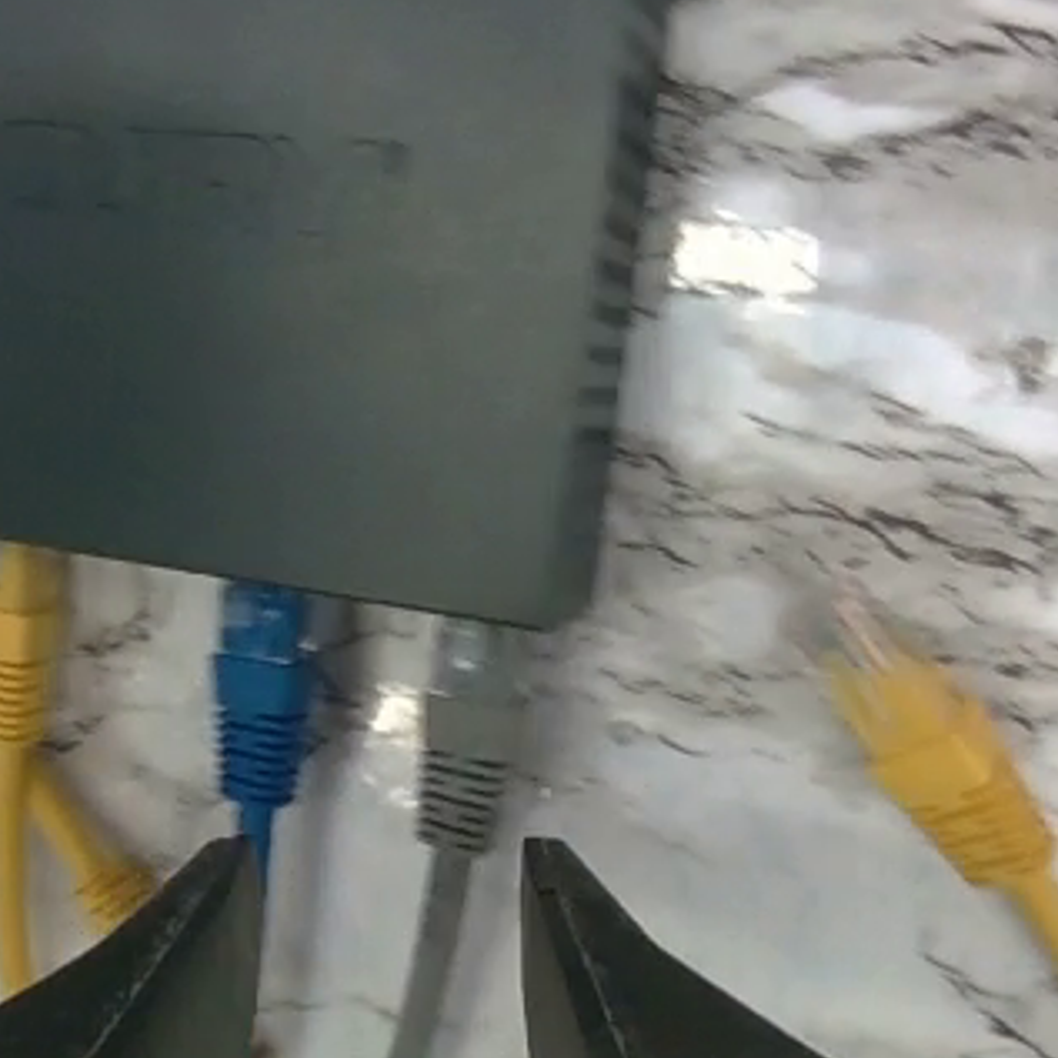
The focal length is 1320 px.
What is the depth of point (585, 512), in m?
0.16
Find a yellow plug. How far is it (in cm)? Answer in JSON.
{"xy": [939, 759], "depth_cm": 15.3}
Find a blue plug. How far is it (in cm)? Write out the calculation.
Pixel: (265, 659)
Opposite edges: (218, 730), (305, 730)
Apparent size = 305 - 218 = 87 px
Actual size ~ 1.3 cm
Depth = focal length * actual size / apparent size = 1320 * 1.3 / 87 = 19.7 cm
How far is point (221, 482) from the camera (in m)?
0.17
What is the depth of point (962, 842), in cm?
15.9
